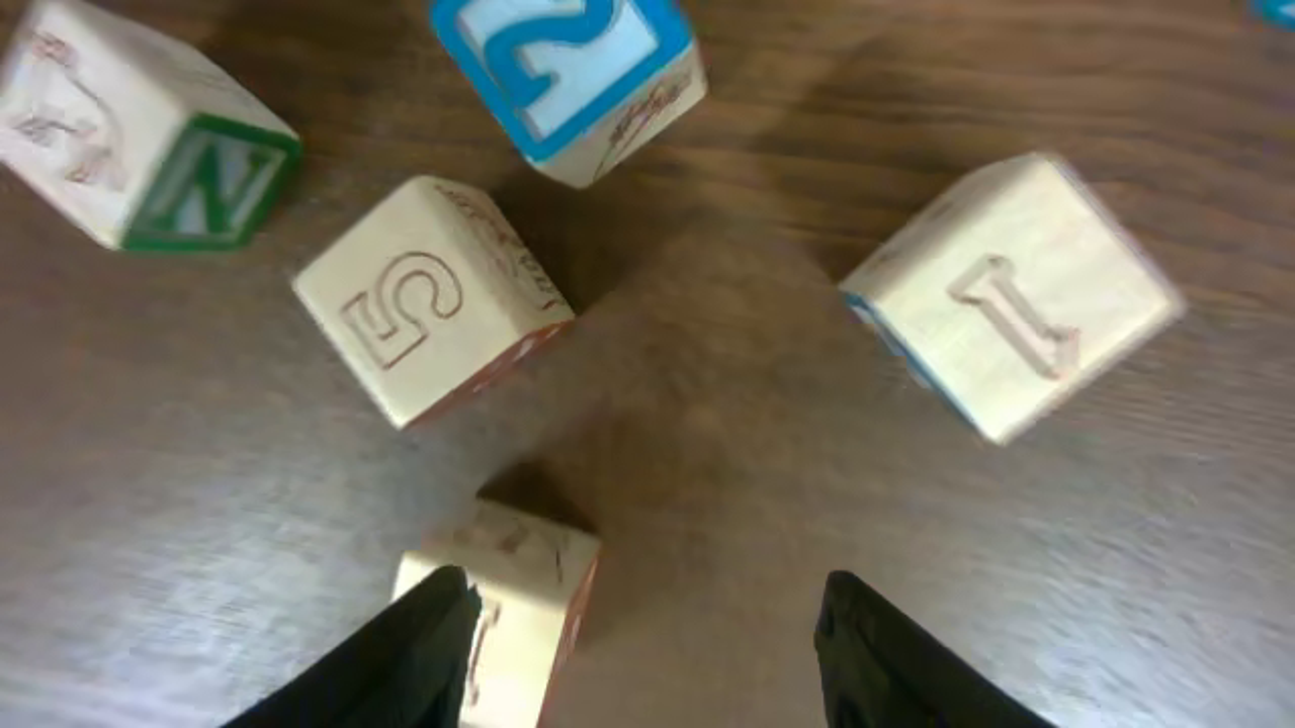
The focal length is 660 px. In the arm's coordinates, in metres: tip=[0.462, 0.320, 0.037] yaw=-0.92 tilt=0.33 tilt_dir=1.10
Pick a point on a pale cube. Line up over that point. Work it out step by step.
Pale cube: at (516, 587)
Spot straight below the gripper: (672, 504)
Error right in the picture ≈ -0.023 m
Error up in the picture ≈ -0.006 m
Picture right, in the arm's axes = (cos(yaw), sin(yaw)) = (cos(-0.92), sin(-0.92)) = (0.606, -0.796)
Picture up, in the arm's axes = (-sin(yaw), cos(yaw)) = (0.796, 0.606)
Move = error right × picture right + error up × picture up = -0.023 × (0.606, -0.796) + (-0.006) × (0.796, 0.606) = (-0.019, 0.015) m
Goal = tip + move = (0.462, 0.320) + (-0.019, 0.015) = (0.443, 0.335) m
Distance to move = √((-0.019)² + 0.015²) = 0.024 m
Lined up already (within 0.02 m)? 0.024 ≥ 0.02, so no
